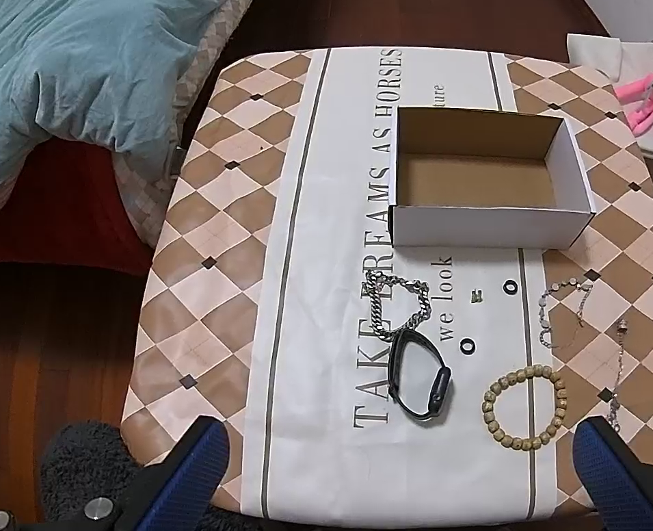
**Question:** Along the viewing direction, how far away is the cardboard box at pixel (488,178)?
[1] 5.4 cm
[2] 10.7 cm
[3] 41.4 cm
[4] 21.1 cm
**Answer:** [3] 41.4 cm

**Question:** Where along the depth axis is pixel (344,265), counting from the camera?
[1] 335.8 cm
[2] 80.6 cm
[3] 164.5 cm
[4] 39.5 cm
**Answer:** [4] 39.5 cm

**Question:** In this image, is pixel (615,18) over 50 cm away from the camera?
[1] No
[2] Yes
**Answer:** [2] Yes

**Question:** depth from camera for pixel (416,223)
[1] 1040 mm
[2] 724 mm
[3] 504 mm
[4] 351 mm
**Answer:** [4] 351 mm

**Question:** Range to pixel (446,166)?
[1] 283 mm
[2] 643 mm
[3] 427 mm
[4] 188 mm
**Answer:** [3] 427 mm

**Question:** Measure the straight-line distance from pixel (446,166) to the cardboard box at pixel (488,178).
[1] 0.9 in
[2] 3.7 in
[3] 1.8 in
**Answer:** [3] 1.8 in

